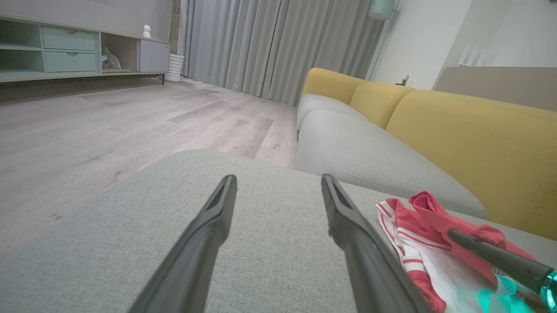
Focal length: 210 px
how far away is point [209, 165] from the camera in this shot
39.0 cm

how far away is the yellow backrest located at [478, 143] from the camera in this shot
78.9 cm

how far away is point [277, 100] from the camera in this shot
360.9 cm

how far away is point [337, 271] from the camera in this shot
22.6 cm

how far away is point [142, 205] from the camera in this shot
26.2 cm

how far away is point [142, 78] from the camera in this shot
269.0 cm

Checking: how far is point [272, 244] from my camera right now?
24.1 cm

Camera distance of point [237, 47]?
333.0 cm

